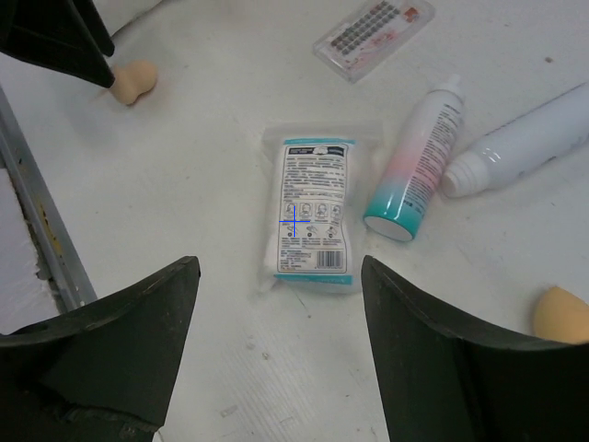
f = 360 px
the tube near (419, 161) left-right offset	10 centimetres to the right
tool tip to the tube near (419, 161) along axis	14 centimetres
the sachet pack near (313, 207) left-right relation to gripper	Right
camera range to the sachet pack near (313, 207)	28 centimetres
